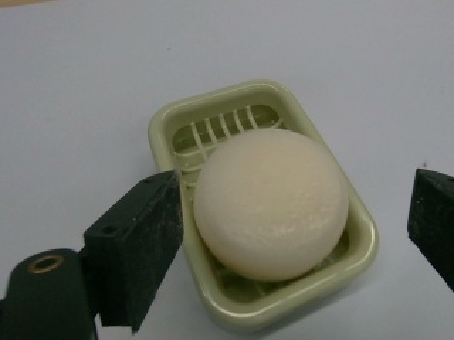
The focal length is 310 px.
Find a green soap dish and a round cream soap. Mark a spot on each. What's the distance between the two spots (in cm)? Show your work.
Green soap dish: at (361, 240), depth ≈ 13.9 cm
Round cream soap: at (271, 203), depth ≈ 12.6 cm
Gap in the image plane ≈ 4.5 cm
Depth gap = 13.9 - 12.6 = 1.3 cm
Total distance = √(gap in the image plane² + depth gap²) = √(4.5² + 1.3²) = 4.7 cm
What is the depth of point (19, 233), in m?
0.161
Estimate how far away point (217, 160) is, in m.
0.140
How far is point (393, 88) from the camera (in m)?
0.233
